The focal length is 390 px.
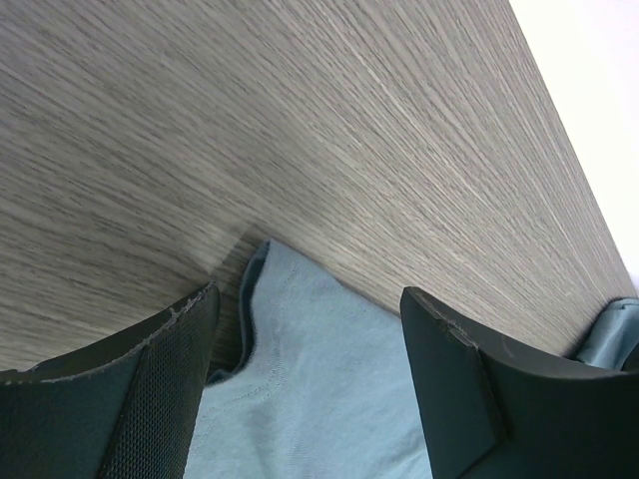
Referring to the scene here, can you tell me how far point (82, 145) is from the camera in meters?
0.114

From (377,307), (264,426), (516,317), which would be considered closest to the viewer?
(264,426)

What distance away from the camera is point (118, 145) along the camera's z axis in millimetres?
120

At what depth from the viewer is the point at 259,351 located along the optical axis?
16.6 centimetres

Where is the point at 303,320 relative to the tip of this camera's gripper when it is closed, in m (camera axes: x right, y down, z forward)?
(-0.005, 0.018, 0.031)

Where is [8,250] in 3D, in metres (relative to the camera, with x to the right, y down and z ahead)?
(-0.090, 0.003, 0.112)

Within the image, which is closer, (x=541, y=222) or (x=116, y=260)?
(x=116, y=260)

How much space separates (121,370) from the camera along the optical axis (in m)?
0.073

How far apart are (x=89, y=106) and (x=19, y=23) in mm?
23

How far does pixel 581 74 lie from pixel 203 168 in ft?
0.766

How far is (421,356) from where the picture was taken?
11.9 cm

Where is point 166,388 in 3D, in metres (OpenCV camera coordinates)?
(-0.037, 0.036, 0.095)

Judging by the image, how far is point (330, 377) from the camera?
0.206 meters

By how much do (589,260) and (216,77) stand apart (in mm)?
365

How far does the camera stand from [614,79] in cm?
22.5

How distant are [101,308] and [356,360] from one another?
0.131 metres

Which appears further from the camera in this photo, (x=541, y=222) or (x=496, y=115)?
(x=541, y=222)

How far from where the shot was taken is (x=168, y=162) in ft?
0.423

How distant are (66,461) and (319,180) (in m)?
0.126

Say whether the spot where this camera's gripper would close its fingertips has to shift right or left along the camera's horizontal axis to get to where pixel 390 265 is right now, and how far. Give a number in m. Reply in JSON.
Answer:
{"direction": "right", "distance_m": 0.040}

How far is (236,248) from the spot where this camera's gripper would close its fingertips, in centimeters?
3.3

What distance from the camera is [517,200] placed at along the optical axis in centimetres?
25.4

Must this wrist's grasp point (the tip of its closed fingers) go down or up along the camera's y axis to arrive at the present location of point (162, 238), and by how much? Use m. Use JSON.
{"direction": "up", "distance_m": 0.019}

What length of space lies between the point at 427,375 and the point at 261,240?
0.081 meters

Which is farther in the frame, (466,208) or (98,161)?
(466,208)

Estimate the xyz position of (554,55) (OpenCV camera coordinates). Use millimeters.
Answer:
(137, -109, 227)

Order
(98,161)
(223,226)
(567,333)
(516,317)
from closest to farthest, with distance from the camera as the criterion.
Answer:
1. (98,161)
2. (223,226)
3. (516,317)
4. (567,333)
